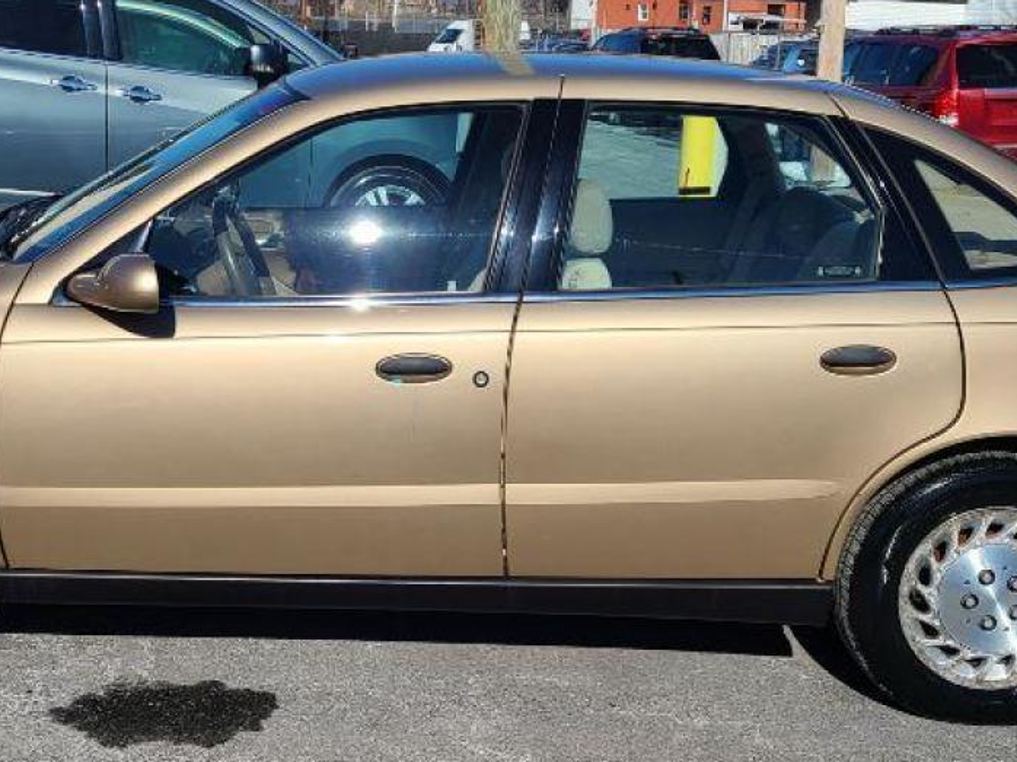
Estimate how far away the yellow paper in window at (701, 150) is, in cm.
418.0
